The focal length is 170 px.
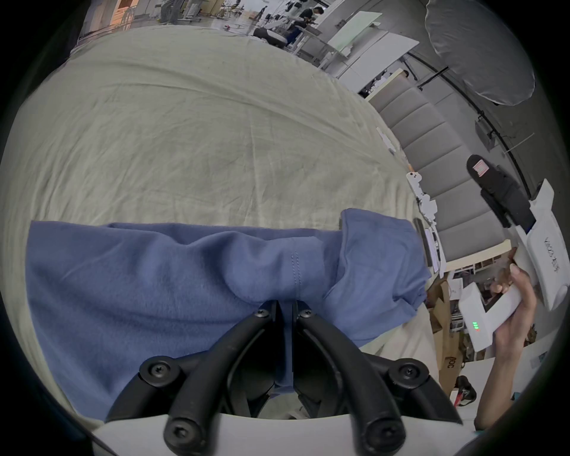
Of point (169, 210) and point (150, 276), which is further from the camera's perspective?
point (169, 210)

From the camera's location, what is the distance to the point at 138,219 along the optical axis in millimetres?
94

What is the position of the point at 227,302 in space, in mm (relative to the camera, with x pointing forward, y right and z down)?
(103, -39, 49)

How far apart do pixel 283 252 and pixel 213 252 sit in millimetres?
48

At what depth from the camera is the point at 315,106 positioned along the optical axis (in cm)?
32.0

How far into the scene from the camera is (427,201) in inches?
20.84

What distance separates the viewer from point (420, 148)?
626mm

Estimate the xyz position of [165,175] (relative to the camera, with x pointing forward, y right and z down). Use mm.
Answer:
(114, -100, -44)

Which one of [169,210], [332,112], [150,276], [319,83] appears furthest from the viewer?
[319,83]

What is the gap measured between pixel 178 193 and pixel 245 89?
0.740ft

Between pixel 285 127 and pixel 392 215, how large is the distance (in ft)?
0.925

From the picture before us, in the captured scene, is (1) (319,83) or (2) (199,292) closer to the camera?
(2) (199,292)

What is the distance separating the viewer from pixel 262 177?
167mm

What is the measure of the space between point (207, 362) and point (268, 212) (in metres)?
0.129

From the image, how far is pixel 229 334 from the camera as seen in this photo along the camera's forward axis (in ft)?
0.219

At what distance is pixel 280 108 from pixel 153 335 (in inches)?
12.82

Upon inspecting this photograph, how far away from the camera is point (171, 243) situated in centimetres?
9.3

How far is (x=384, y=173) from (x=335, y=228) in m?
0.309

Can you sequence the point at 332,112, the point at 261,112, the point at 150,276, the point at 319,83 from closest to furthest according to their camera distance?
the point at 150,276, the point at 261,112, the point at 332,112, the point at 319,83

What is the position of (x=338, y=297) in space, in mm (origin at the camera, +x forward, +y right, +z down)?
(134, 46, 59)

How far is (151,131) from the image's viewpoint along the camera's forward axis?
0.114 meters

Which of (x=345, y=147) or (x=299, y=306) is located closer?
(x=299, y=306)

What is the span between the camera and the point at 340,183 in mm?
242
